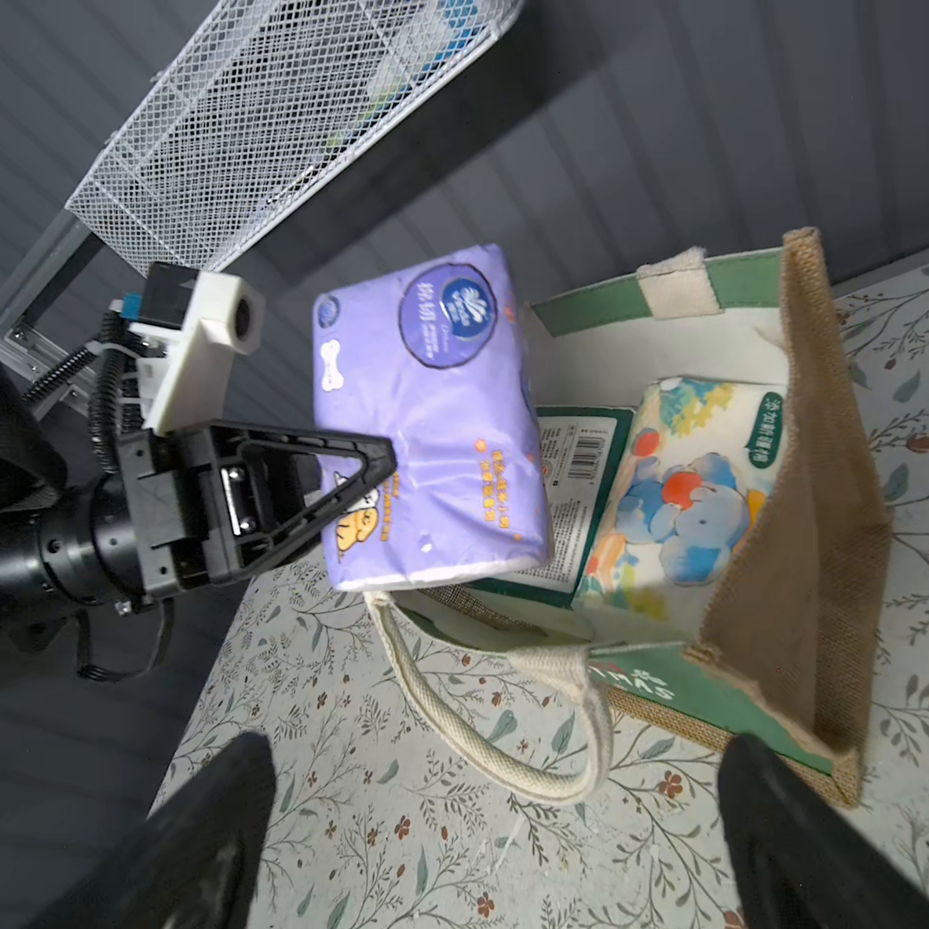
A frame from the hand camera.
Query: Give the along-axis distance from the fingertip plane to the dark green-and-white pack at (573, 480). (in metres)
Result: About 0.245 m along the axis.
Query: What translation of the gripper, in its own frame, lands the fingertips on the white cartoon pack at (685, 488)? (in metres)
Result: The fingertips will meet the white cartoon pack at (685, 488) after a gripper-frame move of 0.093 m to the right, 0.044 m down and 0.175 m forward.
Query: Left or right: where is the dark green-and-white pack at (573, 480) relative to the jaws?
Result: Should be right.
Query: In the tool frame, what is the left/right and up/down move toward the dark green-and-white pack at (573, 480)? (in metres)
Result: You'd move 0.045 m to the right and 0.078 m down.
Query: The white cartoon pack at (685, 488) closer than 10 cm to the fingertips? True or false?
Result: False
